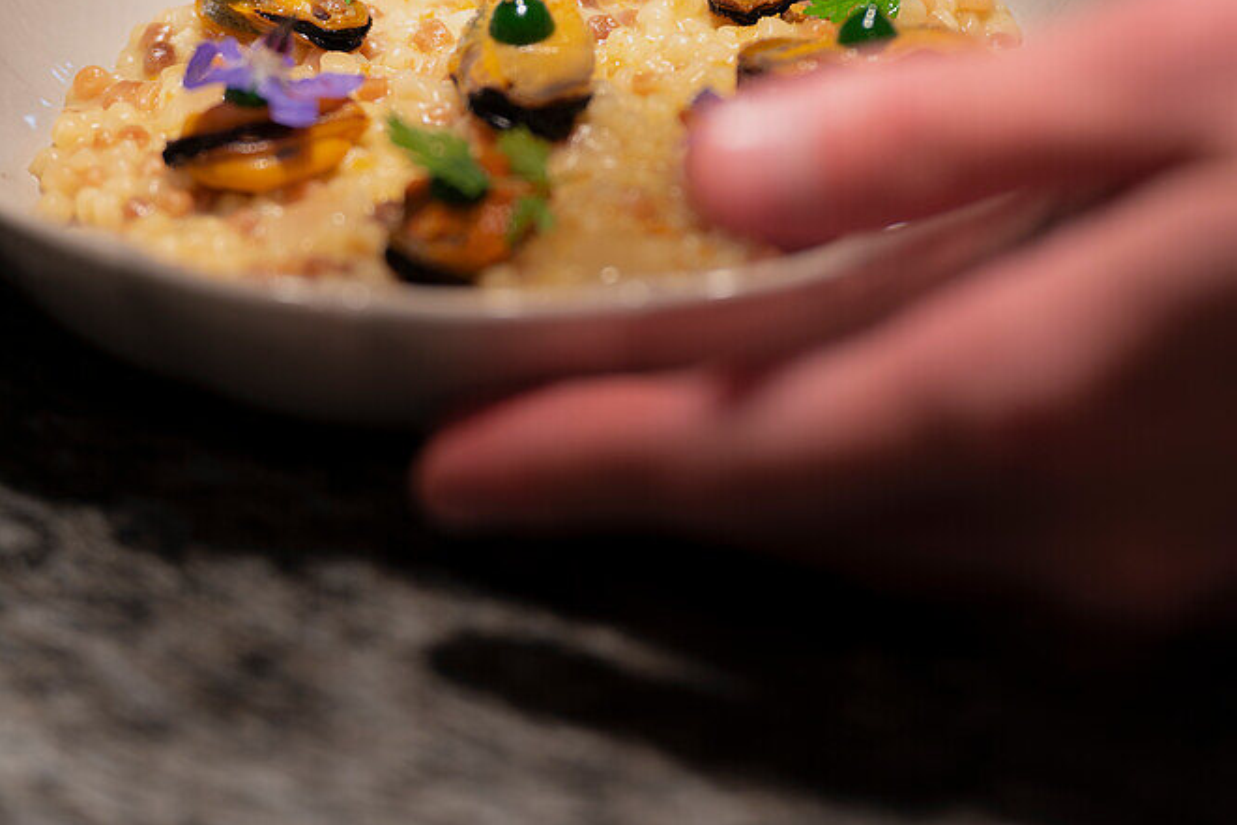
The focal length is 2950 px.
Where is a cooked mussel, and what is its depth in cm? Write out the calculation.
Position in the image: (835, 51)
Opposite edges: (738, 64), (983, 42)
Size in the image = sqrt((983 - 738)^2 + (64 - 42)^2) = 246 px
True size ≈ 3.2 cm
Distance = focal length * true size / size in the image = 2950 * 3.2 / 246 = 38.4 cm
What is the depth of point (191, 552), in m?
0.36
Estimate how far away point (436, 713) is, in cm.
34.6
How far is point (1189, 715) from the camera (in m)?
0.34
